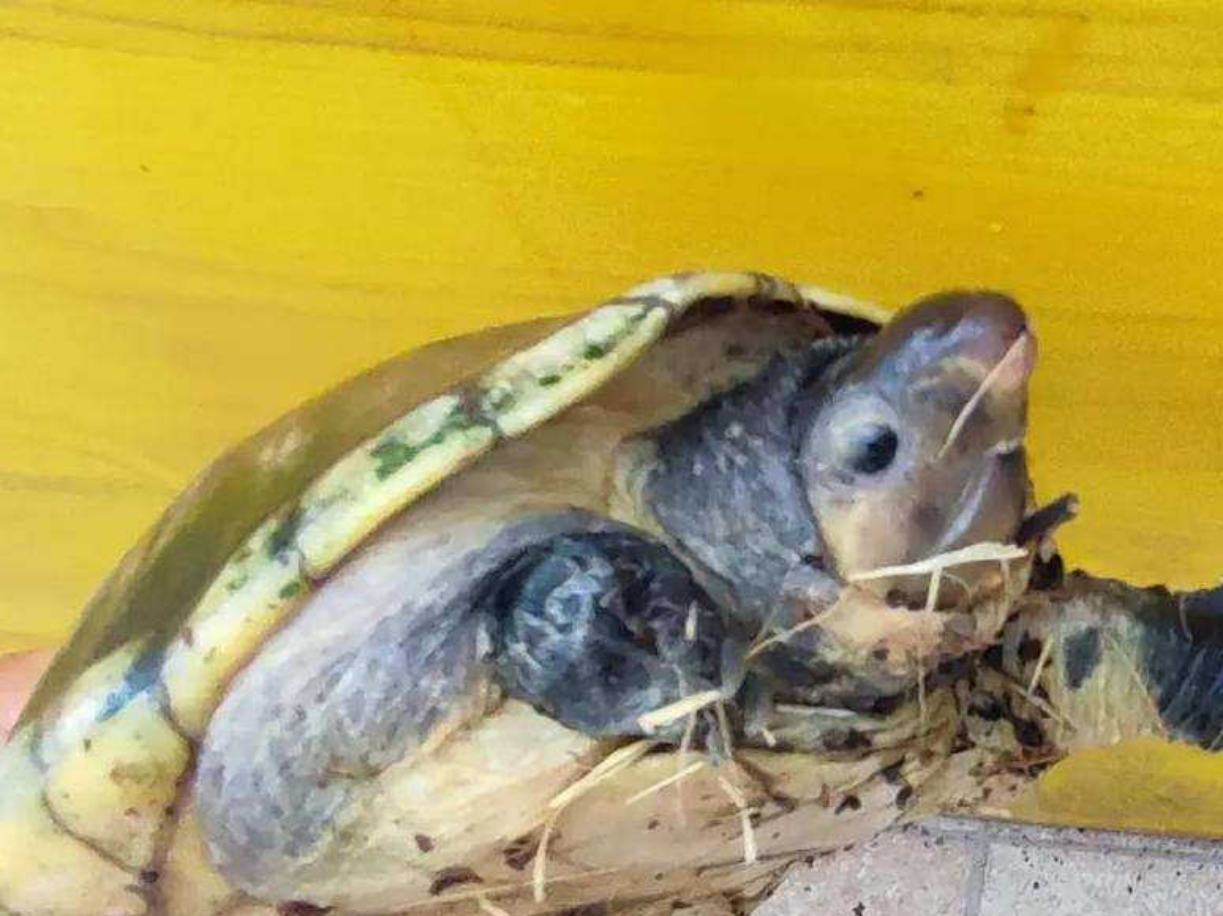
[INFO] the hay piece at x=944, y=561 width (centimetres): 0.2
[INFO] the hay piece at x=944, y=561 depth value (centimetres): 32.4
